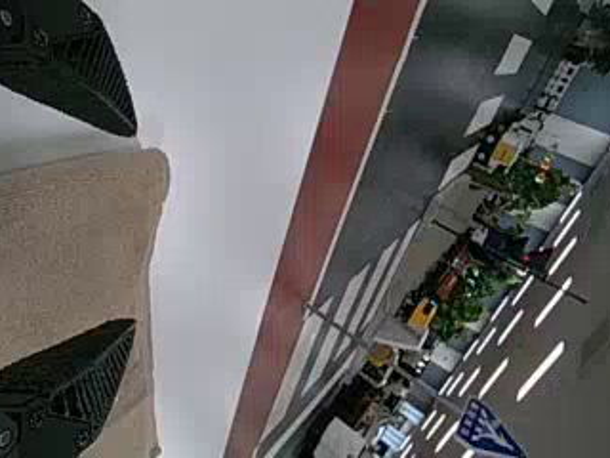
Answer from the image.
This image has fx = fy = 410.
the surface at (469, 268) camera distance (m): 9.648
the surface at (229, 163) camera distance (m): 0.414
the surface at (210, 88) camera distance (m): 0.342
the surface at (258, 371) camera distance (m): 3.535
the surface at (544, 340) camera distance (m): 6.555
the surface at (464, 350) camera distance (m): 10.253
